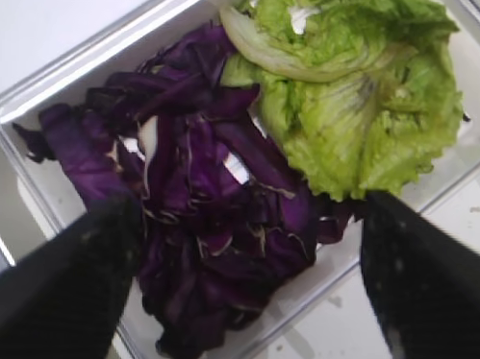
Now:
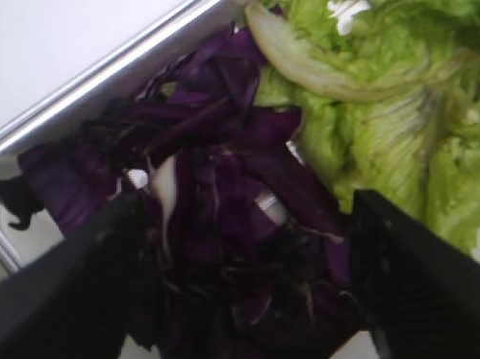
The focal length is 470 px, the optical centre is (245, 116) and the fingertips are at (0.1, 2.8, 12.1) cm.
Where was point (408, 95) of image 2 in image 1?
[350, 80]
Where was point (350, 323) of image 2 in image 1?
[297, 261]
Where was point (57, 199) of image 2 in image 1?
[66, 150]
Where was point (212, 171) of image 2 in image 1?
[188, 133]
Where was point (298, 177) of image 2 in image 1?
[258, 142]
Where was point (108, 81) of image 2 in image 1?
[110, 57]
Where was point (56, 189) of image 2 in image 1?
[65, 143]
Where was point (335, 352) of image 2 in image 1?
[283, 285]
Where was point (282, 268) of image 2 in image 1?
[239, 208]
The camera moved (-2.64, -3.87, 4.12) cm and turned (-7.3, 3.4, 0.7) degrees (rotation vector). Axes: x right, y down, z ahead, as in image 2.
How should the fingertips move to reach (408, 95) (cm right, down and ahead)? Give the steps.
Match in image 1: (350, 80)
Lens distortion: small
With the camera's turn undone = (350, 80) rotated by (7.3, -3.4, -0.7) degrees = (322, 18)
Disparity in x = 322 − 408 = -86 px
Pixels from centre = 322 − 245 = 77 px
Depth = (focal length × move right − pixels from centre × move ahead) ÷ disparity = (470 × (-2.64) − 77 × 4.12) ÷ (-86) = (-1240.8 − 317.24) ÷ (-86) = -1558.04 ÷ (-86) = 18.1 cm
Right of the camera = (x − centre x) × depth ÷ focal length = (408 − 245) × 18.1 ÷ 470 = 6.3 cm
Down from the camera = (y − centre y) × depth ÷ focal length = (95 − 116) × 18.1 ÷ 470 = -0.8 cm
Offset = (right, down, depth) − fingertips = (6.3, -0.8, 18.1) − (0.1, 2.8, 12.1) = (6.2, -3.6, 6.0) cm
Between the fingers? no
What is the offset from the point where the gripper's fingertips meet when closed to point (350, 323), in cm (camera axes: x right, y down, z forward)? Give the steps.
Match in image 1: (297, 261)
Lens distortion: small
With the camera's turn undone = (297, 261) rotated by (7.3, -3.4, -0.7) degrees = (269, 197)
Disparity in y = 197 − 323 = -126 px
Pixels from centre = 197 − 116 = 81 px
Depth = (focal length × move down − pixels from centre × move ahead) ÷ disparity = (470 × (-3.87) − 81 × 4.12) ÷ (-126) = (-1818.9 − 333.72) ÷ (-126) = -2152.62 ÷ (-126) = 17.1 cm
Right of the camera = (x − centre x) × depth ÷ focal length = (350 − 245) × 17.1 ÷ 470 = 3.8 cm
Down from the camera = (y − centre y) × depth ÷ focal length = (323 − 116) × 17.1 ÷ 470 = 7.5 cm
Offset = (right, down, depth) − fingertips = (3.8, 7.5, 17.1) − (0.1, 2.8, 12.1) = (3.7, 4.7, 5.0) cm
Between the fingers? no
